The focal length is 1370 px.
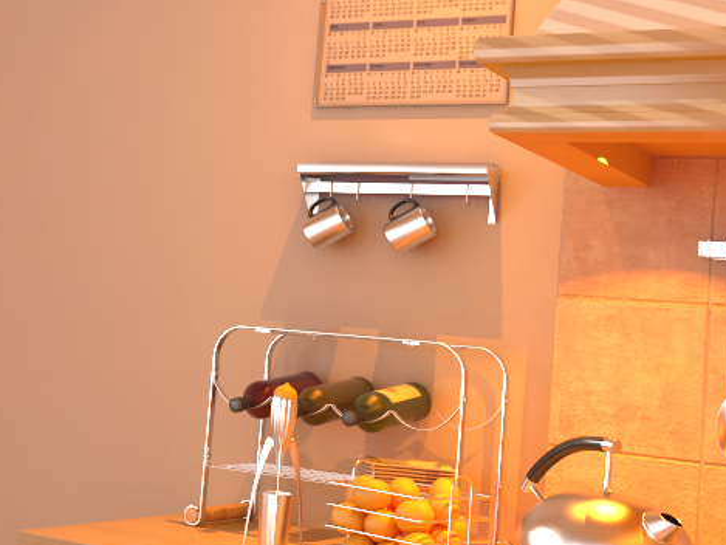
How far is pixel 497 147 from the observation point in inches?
104

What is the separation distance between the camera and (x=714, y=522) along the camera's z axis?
2.27m

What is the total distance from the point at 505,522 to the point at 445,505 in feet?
1.43

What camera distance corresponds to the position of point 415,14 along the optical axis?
275 cm

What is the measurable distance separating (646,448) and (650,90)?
0.72 metres

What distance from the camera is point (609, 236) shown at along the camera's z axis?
2387mm

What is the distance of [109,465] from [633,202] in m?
1.30

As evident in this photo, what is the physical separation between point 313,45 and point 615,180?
2.68 ft

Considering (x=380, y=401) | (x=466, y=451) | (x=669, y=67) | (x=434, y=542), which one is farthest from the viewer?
(x=466, y=451)

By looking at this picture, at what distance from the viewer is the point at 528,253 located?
2607 millimetres

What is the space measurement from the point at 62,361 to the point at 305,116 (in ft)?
2.62

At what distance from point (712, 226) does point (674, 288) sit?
0.39 feet

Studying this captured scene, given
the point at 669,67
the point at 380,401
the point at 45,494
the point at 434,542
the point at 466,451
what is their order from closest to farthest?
the point at 669,67
the point at 434,542
the point at 380,401
the point at 466,451
the point at 45,494

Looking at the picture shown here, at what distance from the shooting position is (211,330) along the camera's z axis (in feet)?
9.51

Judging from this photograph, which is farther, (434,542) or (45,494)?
(45,494)

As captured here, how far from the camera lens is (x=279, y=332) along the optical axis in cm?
256

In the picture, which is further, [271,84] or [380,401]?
[271,84]

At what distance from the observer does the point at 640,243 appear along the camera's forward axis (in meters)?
2.36

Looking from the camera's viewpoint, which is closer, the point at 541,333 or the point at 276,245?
the point at 541,333

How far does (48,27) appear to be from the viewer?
3175mm

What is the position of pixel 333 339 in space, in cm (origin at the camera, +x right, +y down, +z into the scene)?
(-6, 13, 277)

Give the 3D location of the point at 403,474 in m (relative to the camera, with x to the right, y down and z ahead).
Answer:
(0.07, 0.35, 2.41)

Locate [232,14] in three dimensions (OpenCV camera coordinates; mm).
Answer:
(-282, -560, 2948)
